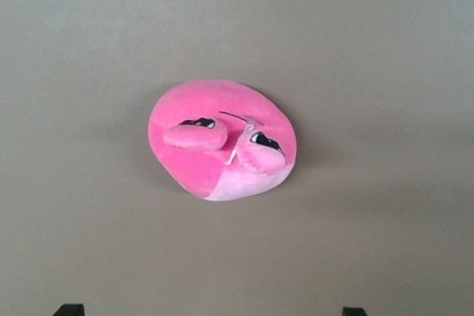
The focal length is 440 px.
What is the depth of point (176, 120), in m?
0.504
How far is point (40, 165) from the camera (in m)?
0.649
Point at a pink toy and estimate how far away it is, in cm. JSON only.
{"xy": [219, 137], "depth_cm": 43.6}
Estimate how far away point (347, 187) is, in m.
0.627
